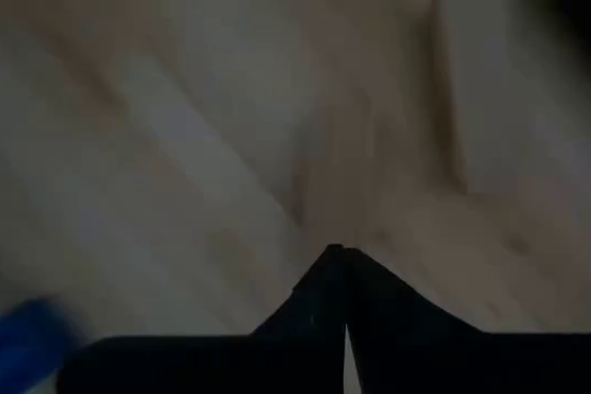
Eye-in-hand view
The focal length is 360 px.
Q: Would moving the gripper 4 centimetres in its pointing direction leave it still before the blue brick at (x=13, y=329)?
A: no
Q: Looking down from my wrist, is the blue brick at (x=13, y=329) off to my left?
A: yes
